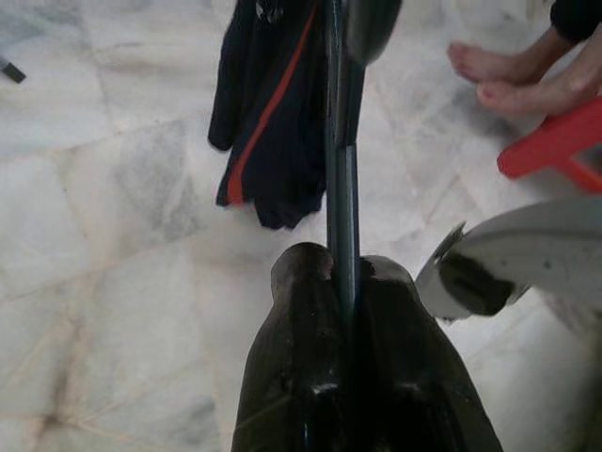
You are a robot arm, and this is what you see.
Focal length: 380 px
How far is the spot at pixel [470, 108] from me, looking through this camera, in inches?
37.4 in.
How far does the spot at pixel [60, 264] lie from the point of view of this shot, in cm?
69.2 cm.
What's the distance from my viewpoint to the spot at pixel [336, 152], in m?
0.083 m.
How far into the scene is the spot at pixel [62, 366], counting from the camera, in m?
0.654 m.
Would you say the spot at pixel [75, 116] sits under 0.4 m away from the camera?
No.
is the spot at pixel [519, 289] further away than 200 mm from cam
Yes.
